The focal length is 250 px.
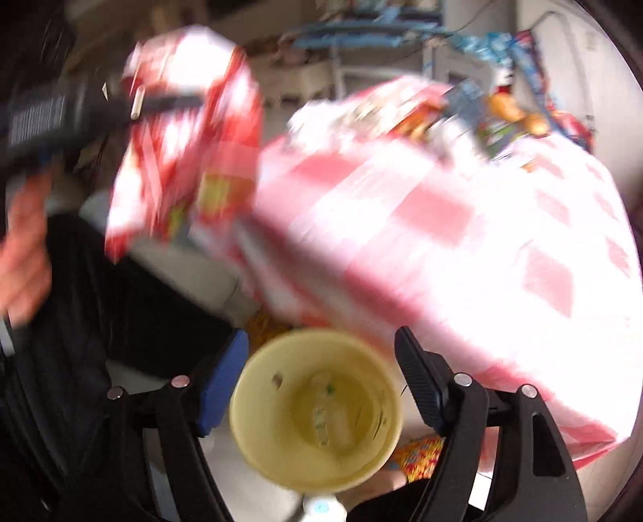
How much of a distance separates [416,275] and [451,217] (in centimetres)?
6.5

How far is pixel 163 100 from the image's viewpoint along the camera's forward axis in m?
0.08

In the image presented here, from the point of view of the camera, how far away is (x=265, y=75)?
4.188 feet

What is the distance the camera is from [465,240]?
15.6 cm

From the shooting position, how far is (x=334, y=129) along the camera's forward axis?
267mm

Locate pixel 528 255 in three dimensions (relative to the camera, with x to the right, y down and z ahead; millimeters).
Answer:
(159, -11, 140)

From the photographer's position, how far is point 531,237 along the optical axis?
0.15 metres

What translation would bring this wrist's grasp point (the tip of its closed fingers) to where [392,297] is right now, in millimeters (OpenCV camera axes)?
(41, -20, 13)

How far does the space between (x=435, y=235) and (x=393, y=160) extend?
0.327 feet

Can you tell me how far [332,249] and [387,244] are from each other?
3.7cm

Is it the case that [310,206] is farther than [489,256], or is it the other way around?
[310,206]

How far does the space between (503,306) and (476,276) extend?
28 mm

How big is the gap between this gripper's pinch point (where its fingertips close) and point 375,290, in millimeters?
44

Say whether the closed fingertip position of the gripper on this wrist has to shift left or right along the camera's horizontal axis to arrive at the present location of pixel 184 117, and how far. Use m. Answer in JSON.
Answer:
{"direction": "left", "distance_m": 0.070}

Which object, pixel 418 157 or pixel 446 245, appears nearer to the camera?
pixel 446 245

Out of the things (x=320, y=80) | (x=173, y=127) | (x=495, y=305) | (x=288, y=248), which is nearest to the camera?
(x=173, y=127)

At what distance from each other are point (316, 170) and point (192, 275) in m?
0.68

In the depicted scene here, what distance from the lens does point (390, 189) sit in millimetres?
194

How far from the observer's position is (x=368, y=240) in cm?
16.5

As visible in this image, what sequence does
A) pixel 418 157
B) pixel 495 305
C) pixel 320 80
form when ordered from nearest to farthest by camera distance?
pixel 495 305, pixel 418 157, pixel 320 80

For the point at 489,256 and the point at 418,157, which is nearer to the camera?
the point at 489,256

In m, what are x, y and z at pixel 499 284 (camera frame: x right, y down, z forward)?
(0.118, 0.010, 0.132)

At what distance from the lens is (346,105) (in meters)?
0.31

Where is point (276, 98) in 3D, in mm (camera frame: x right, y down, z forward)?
(-313, -1198, 1415)

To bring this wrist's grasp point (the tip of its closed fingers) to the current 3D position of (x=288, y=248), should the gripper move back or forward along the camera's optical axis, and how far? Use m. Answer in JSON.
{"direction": "forward", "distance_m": 0.057}

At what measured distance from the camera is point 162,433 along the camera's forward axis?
47 millimetres

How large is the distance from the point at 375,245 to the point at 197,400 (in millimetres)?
136
